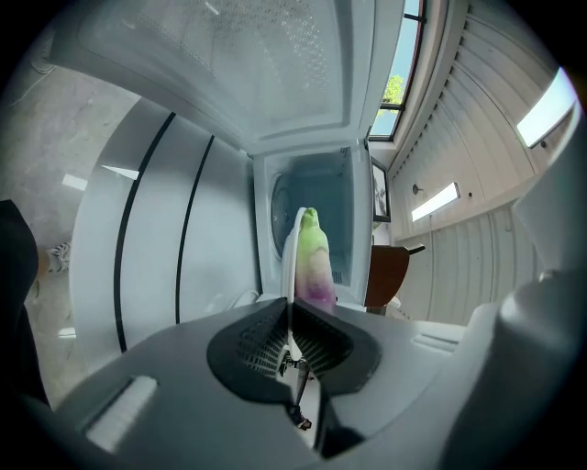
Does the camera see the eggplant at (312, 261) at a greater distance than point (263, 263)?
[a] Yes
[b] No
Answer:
b
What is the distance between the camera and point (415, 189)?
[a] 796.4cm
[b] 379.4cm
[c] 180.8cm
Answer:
c
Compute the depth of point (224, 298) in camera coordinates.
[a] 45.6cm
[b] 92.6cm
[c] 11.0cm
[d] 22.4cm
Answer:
d
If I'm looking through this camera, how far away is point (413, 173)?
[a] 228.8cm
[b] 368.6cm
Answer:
a
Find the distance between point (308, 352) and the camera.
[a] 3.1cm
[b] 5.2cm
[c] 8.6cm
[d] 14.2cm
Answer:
c
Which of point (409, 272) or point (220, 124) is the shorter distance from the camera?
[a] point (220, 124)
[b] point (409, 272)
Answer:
a
